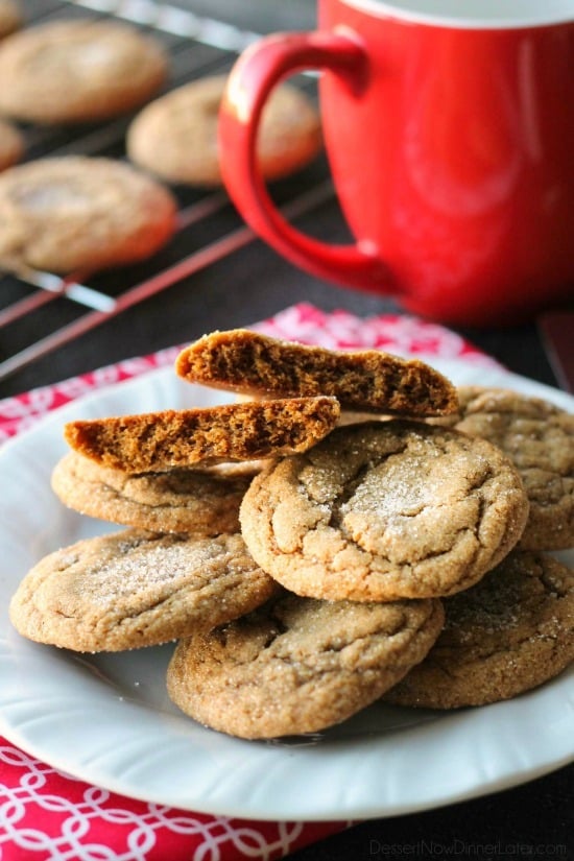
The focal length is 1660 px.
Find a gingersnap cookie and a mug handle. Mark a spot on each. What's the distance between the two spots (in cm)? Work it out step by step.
Gingersnap cookie: at (385, 513), depth: about 39.9 cm
Mug handle: at (245, 161), depth: about 52.5 cm
Difference across the image: about 11.2 cm
Depth difference = 52.5 - 39.9 = 12.6 cm
Straight-line distance = sqrt(difference across the image^2 + depth difference^2) = sqrt(11.2^2 + 12.6^2) = 16.9 cm
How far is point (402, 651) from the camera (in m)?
0.38
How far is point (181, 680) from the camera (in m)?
0.40
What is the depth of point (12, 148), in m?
0.70
